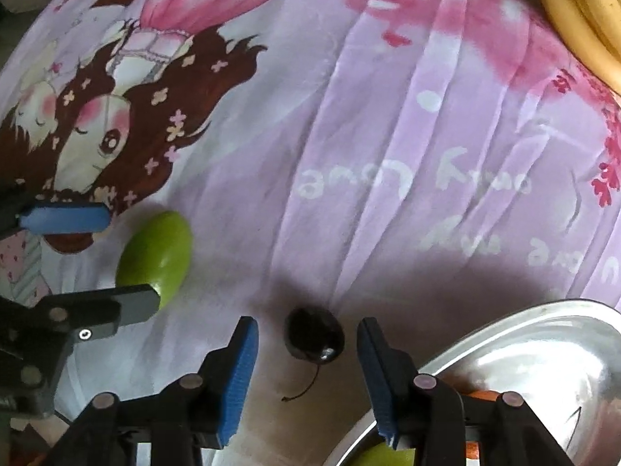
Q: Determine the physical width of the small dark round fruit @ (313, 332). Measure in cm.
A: Around 2.7 cm.
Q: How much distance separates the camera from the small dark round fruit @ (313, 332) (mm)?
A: Around 130 mm.
